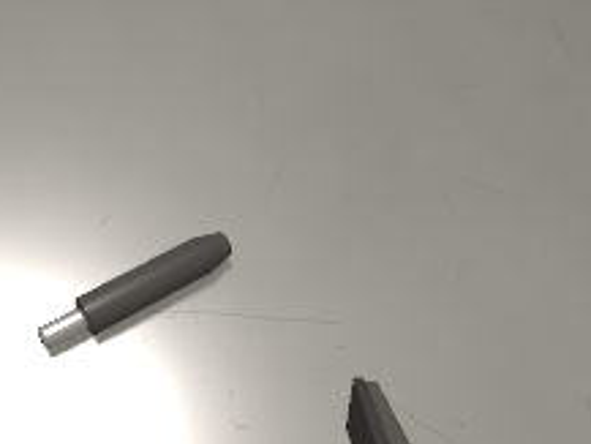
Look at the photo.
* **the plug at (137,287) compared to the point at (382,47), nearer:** plug at (137,287)
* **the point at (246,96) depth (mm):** 217
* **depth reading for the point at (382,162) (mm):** 215
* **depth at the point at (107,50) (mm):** 214
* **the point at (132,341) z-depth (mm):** 172
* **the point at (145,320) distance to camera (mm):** 175
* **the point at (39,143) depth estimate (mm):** 193
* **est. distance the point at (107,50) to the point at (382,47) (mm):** 83
